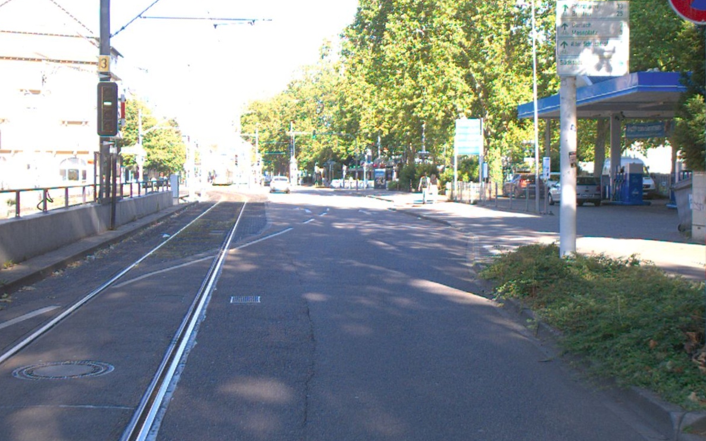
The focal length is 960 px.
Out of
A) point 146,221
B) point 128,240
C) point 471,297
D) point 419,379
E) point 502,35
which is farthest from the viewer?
point 502,35

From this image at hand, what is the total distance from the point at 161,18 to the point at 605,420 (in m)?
20.0

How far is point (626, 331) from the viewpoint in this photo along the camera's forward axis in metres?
7.90

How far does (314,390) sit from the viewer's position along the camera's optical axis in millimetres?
7181

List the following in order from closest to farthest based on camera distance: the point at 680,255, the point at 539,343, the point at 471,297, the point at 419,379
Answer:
the point at 419,379 < the point at 539,343 < the point at 471,297 < the point at 680,255

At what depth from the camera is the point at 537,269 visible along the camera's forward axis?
39.7 ft

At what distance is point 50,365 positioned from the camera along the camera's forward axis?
8.01 metres

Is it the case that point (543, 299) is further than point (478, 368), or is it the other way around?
point (543, 299)

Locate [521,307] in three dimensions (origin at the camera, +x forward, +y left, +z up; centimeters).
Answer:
(1127, -195, -97)

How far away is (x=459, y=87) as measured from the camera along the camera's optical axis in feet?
212

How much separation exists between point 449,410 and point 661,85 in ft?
98.9

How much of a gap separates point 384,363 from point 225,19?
58.2 feet

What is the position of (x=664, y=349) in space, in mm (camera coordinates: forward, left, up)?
(7055, -2248, -886)

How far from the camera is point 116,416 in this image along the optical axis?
6.37 m

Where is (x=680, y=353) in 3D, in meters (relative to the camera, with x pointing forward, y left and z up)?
(6.97, -2.34, -0.90)

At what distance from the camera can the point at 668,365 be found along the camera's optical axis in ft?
22.5

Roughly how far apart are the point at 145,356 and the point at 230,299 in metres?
3.95

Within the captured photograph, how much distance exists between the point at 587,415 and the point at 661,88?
97.5 feet

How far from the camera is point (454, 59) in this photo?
6686cm

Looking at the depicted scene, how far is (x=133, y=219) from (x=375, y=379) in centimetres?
2187

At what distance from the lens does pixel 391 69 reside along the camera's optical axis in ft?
226

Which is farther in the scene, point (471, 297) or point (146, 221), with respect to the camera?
point (146, 221)

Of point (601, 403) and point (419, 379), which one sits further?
point (419, 379)
